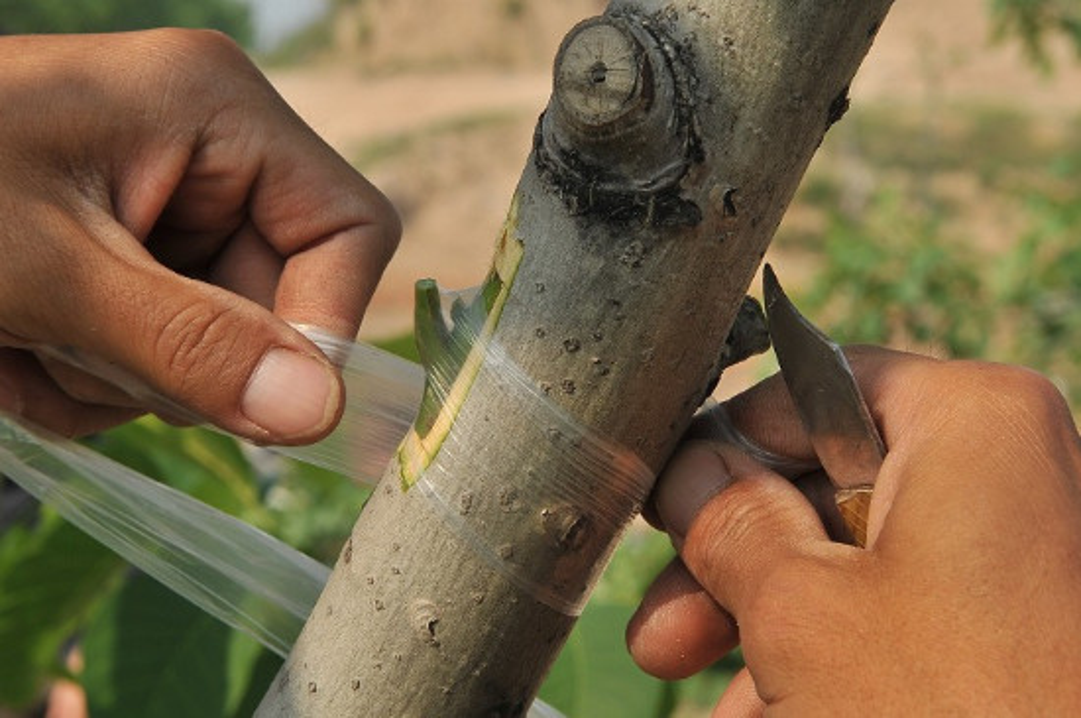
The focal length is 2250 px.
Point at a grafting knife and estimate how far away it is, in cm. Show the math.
Pixel: (826, 406)
Edges: (769, 266), (865, 541)
Apparent size = √((865 - 769)² + (541 - 266)²) = 291 px
Real size ≈ 6.3 cm
Depth = focal length × real size / apparent size = 2250 × 6.3 / 291 = 48.7 cm
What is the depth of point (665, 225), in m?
0.43
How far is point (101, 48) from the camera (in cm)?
58.5
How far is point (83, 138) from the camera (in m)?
0.57
